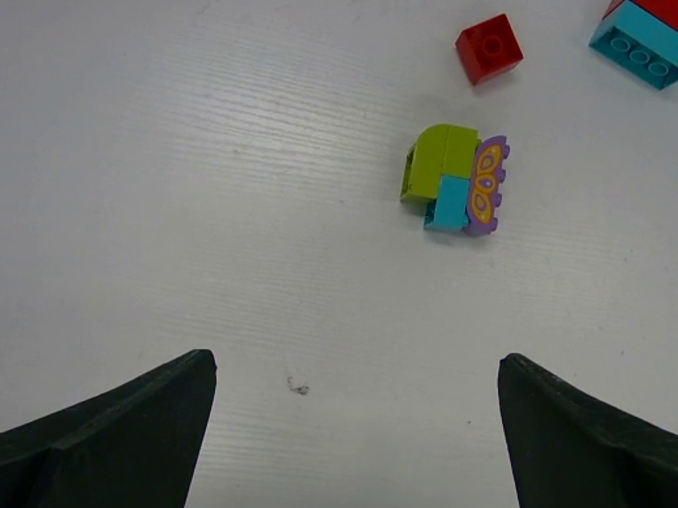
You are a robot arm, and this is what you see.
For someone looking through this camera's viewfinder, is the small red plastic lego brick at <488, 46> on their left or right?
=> Right.
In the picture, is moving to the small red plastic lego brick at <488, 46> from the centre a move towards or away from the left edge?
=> Away from.
